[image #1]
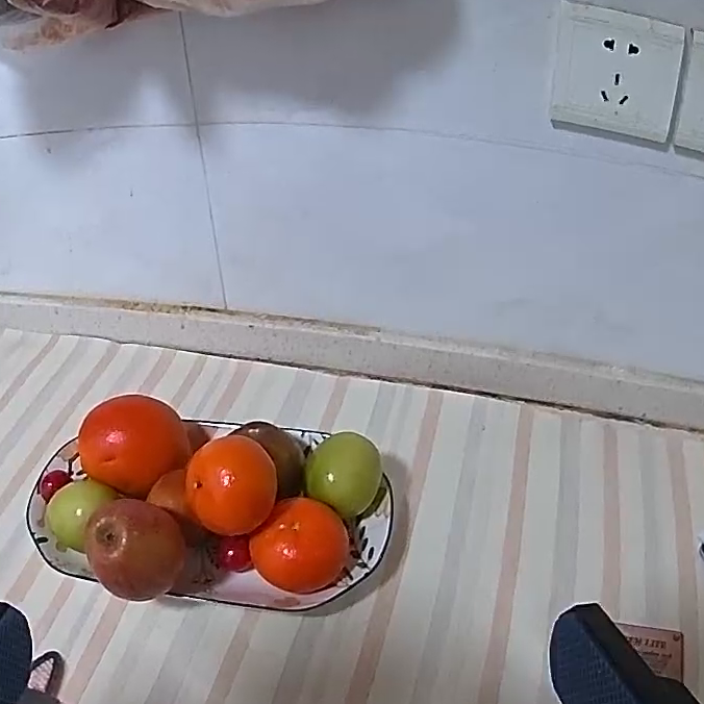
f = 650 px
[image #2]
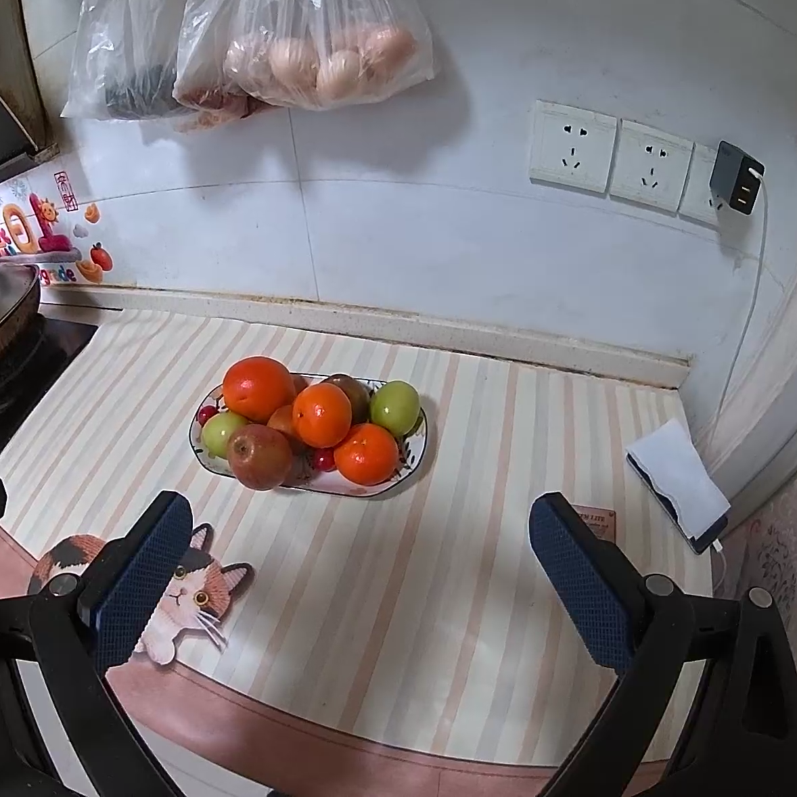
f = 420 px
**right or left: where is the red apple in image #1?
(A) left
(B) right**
A

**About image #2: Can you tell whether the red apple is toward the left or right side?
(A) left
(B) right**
A

